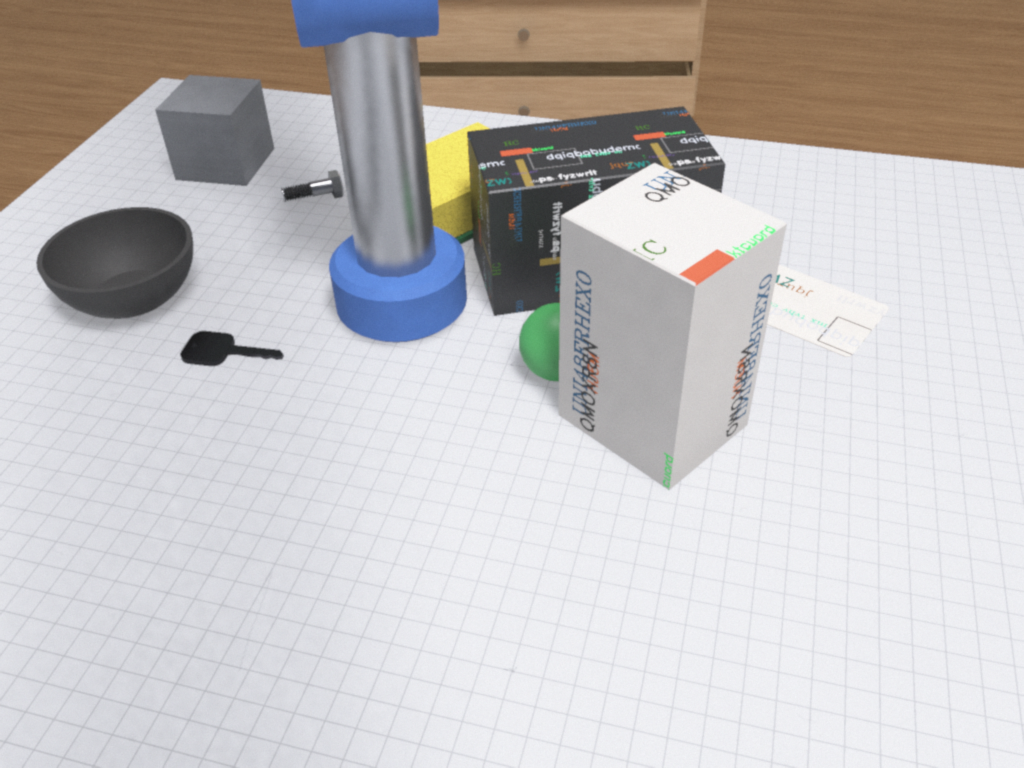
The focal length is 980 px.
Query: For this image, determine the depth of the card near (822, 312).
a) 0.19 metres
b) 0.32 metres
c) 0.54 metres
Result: c
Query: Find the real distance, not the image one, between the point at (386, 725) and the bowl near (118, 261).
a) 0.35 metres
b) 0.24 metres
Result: a
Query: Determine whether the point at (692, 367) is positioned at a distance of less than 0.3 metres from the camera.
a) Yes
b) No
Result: b
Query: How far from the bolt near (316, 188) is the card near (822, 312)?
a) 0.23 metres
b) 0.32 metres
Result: b
